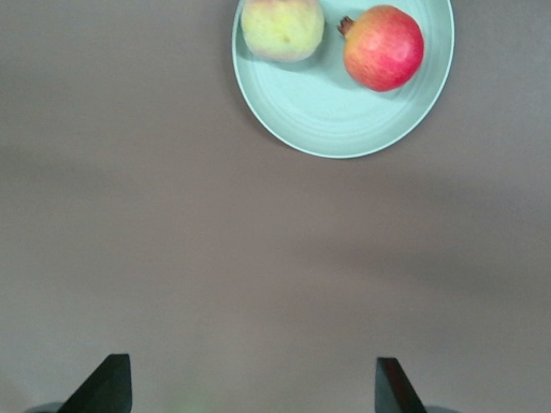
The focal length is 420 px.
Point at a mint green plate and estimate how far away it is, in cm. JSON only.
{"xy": [308, 101], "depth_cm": 46.2}
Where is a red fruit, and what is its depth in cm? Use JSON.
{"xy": [385, 42], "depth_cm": 37.6}
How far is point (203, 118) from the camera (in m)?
0.477
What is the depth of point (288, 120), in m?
0.465
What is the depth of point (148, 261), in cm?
54.6
